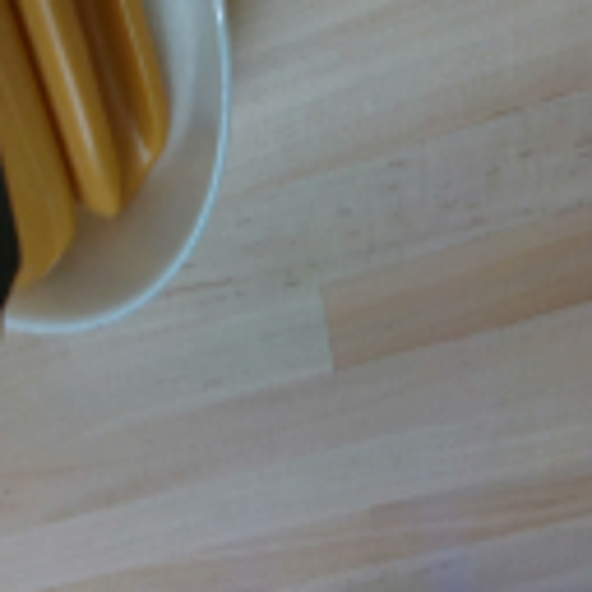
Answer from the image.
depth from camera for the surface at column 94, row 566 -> 30.4 centimetres
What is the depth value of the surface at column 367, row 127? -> 19.8 centimetres
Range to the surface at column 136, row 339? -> 23.8 centimetres
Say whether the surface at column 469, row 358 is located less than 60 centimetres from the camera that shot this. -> yep
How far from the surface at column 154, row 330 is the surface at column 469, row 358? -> 13.3 centimetres
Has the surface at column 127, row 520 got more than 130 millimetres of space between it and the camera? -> yep
